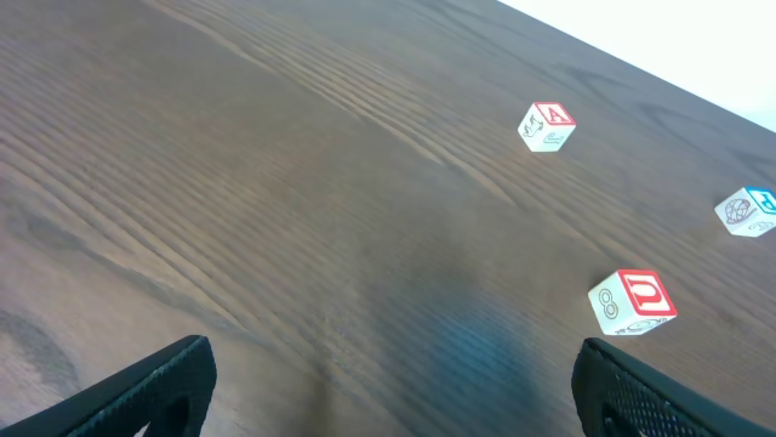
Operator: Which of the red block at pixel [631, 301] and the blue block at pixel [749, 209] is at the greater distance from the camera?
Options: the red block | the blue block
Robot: the blue block
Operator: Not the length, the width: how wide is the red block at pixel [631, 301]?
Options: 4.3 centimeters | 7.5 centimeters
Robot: 4.3 centimeters
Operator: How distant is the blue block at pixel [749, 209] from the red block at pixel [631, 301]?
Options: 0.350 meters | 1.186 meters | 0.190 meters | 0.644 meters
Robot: 0.190 meters
